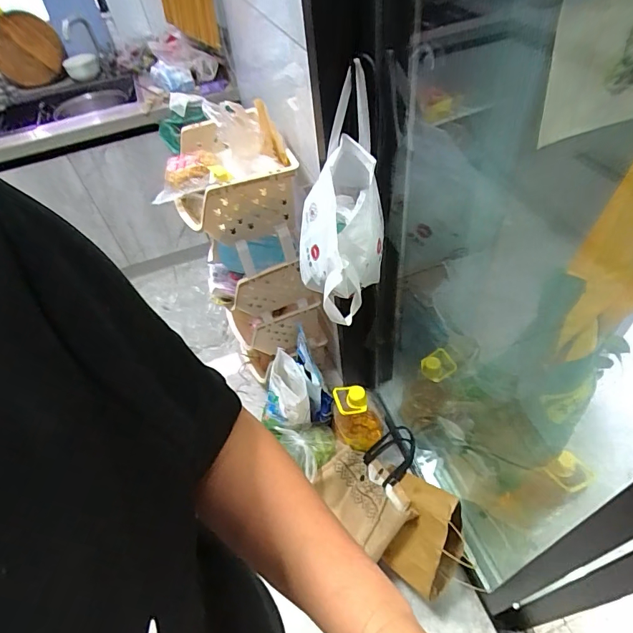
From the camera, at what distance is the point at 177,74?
150.3 cm

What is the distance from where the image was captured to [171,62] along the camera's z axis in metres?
1.481

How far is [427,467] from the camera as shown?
59.81 inches

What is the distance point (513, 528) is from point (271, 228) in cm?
102.4

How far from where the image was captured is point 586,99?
652mm

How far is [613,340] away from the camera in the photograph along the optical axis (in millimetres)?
1123

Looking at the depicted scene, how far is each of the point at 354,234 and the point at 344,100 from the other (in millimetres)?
235

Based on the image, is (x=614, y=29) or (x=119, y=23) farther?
(x=119, y=23)

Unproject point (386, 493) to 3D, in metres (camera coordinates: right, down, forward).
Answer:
(0.197, 0.497, 1.189)

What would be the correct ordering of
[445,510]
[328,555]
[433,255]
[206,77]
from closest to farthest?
[328,555] < [433,255] < [445,510] < [206,77]

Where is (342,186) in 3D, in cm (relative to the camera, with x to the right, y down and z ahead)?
(5.6, -27.7, 89.9)

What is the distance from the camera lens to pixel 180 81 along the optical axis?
1.514 m

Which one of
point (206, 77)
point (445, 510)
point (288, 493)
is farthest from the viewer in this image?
point (206, 77)

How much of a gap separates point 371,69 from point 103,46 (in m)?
1.519

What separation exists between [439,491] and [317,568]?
97.2cm

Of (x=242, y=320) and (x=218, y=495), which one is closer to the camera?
(x=218, y=495)

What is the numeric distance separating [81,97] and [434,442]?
1808mm

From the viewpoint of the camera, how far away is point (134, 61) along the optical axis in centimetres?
162.3

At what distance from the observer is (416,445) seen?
1.352m

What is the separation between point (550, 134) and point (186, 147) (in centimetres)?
87.1

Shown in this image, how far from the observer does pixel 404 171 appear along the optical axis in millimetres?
861

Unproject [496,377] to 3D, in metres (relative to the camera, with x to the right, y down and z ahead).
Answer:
(0.642, 0.216, 1.504)

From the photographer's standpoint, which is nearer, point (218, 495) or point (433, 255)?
point (218, 495)
